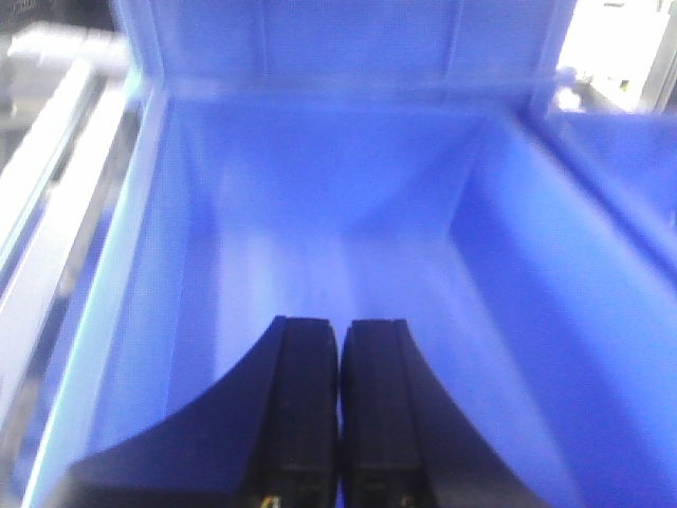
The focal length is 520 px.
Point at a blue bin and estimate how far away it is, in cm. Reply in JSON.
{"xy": [340, 164], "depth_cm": 56.0}
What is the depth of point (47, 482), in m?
0.20
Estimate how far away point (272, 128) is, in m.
0.53
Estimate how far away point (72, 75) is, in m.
0.85
